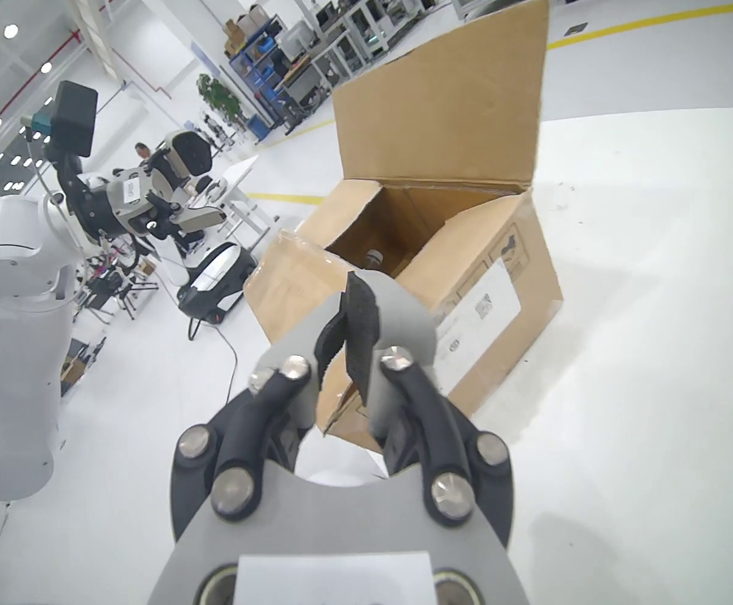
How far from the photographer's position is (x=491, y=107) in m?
0.223

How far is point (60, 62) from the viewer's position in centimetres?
443.9

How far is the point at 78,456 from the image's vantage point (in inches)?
94.20

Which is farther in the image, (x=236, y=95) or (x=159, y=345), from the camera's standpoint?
(x=236, y=95)

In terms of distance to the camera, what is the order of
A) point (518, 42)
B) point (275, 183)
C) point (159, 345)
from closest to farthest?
1. point (518, 42)
2. point (159, 345)
3. point (275, 183)

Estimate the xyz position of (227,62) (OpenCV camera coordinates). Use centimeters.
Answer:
(-222.4, -382.7, 423.3)

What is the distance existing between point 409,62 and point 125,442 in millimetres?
2905

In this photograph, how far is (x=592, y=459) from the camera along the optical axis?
0.781 ft

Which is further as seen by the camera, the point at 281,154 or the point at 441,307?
the point at 281,154

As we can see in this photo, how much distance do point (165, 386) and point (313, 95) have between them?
5.160 metres

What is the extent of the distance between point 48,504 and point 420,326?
402.9 centimetres

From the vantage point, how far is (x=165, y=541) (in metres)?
1.321

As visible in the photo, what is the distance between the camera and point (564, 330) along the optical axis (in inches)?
11.90

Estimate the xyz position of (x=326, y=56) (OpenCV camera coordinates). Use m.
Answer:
(-0.662, -3.995, 4.433)

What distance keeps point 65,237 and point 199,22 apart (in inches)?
227.40

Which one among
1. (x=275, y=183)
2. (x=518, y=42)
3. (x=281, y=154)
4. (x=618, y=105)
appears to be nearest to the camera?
(x=518, y=42)

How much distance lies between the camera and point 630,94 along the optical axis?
1.167m

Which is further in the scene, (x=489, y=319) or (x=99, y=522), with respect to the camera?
(x=99, y=522)

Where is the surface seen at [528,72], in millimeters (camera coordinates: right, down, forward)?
(113, -160, 192)

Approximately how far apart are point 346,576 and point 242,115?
6.596 meters

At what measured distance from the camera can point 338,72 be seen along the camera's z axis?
471.2 centimetres

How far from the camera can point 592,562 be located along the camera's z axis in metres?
0.203

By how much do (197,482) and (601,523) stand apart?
11.54 inches
